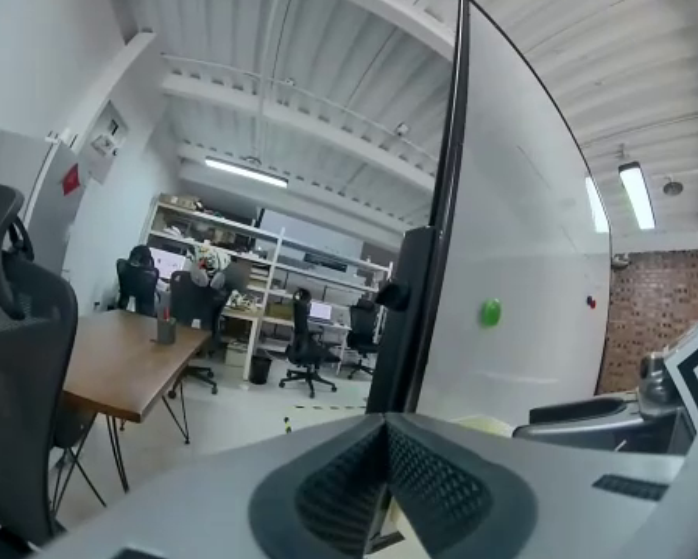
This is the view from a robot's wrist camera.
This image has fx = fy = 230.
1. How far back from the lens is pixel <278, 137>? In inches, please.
120.0 inches.
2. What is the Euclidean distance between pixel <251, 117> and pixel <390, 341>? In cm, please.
353.5 centimeters.
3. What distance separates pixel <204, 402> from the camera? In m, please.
1.853 meters.
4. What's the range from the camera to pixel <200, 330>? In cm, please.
135.8 centimeters.
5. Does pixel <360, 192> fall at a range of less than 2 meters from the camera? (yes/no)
No.
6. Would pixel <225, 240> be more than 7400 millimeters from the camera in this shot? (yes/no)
No.
